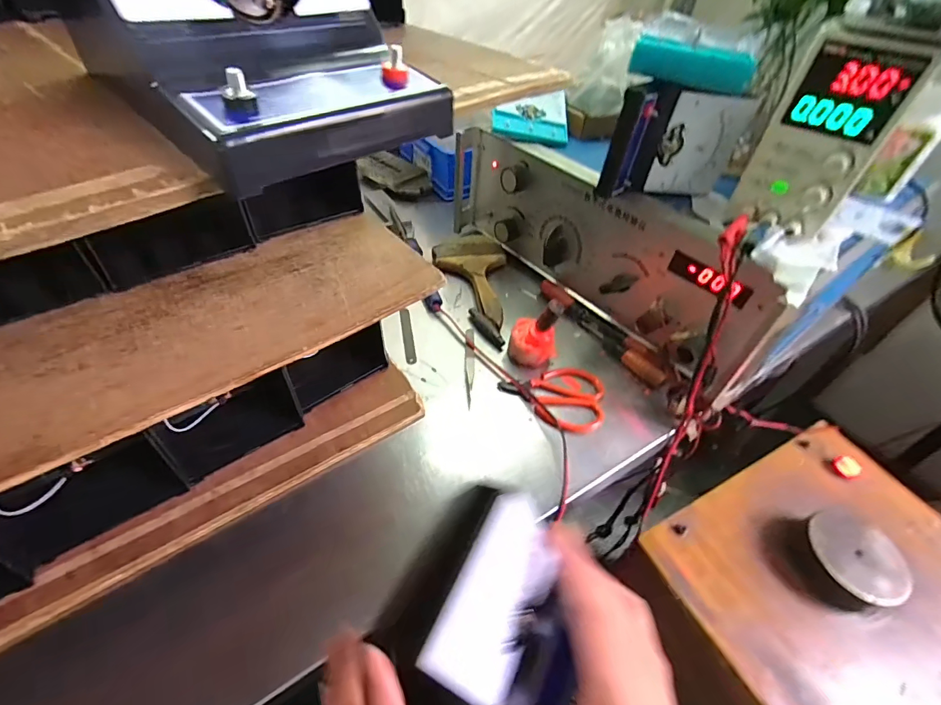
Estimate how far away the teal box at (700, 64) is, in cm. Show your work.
Edges: (631, 55), (754, 77)
Actual size parallel to the image plane ≈ 10.9 cm
Apparent size = √((754 − 631)² + (77 − 55)²) = 125 px
Focal length ≈ 420 px
Depth = focal length × actual size / apparent size = 420 × 10.9 / 125 = 36.6 cm
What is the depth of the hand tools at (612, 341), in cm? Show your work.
Edges: (545, 279), (666, 383)
Actual size parallel to the image plane ≈ 19.4 cm
Apparent size = √((666 − 545)² + (383 − 279)²) = 160 px
Depth = focal length × actual size / apparent size = 420 × 19.4 / 160 = 50.9 cm
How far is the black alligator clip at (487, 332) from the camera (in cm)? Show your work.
Edges: (468, 309), (504, 345)
Actual size parallel to the image plane ≈ 6.1 cm
Apparent size = √((504 − 468)² + (345 − 309)²) = 51 px
Depth = focal length × actual size / apparent size = 420 × 6.1 / 51 = 50.2 cm
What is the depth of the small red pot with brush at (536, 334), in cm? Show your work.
Edges: (551, 299), (538, 369)
Actual size parallel to the image plane ≈ 7.6 cm
Apparent size = √((551 − 538)² + (369 − 299)²) = 71 px
Depth = focal length × actual size / apparent size = 420 × 7.6 / 71 = 45.0 cm
